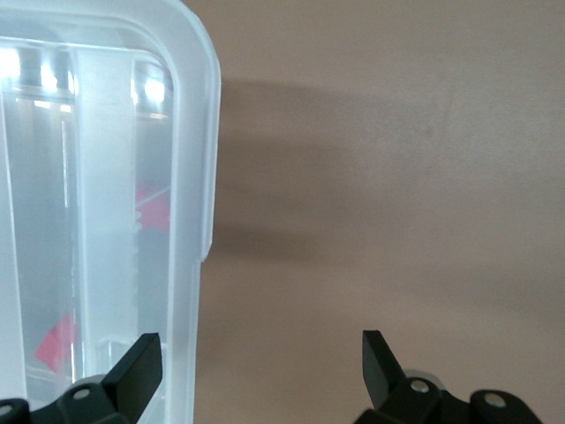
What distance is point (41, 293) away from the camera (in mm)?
284

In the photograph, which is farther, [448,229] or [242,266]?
[242,266]

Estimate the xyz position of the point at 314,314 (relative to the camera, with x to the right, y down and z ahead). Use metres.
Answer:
(0.030, 0.100, 0.338)

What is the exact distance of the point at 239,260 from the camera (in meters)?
0.335

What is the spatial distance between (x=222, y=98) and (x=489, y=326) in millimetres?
325

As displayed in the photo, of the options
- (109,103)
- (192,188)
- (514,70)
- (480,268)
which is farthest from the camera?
(480,268)

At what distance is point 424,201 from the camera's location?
0.991 feet

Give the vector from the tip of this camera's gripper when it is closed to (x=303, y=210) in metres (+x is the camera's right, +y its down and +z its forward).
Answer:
(0.028, -0.062, 0.153)

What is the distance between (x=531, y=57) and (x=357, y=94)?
0.136 m

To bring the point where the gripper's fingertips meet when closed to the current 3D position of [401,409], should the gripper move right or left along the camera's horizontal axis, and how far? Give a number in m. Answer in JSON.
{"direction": "right", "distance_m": 0.043}

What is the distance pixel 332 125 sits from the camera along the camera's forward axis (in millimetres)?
298

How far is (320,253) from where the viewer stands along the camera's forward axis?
32.4cm

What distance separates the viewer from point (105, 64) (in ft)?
0.756

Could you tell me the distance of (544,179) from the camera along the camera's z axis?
0.286 meters

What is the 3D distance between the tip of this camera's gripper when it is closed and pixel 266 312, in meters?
0.185

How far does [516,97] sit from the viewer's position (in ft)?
0.904

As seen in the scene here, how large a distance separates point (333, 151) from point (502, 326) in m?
0.228

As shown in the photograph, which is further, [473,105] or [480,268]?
[480,268]

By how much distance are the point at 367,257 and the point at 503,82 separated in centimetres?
18.4

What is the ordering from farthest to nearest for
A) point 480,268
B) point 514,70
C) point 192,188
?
point 480,268, point 514,70, point 192,188

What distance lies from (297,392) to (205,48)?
0.342m

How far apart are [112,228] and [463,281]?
30.7cm

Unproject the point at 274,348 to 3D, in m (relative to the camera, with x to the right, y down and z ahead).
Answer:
(-0.010, 0.139, 0.352)

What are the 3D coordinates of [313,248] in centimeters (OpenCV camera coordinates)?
(2.7, 3.3, 32.4)

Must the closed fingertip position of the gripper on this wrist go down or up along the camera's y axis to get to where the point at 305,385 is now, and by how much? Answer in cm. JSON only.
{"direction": "down", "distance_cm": 12.1}

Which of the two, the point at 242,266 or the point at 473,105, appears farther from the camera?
the point at 242,266

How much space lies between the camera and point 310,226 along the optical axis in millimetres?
320
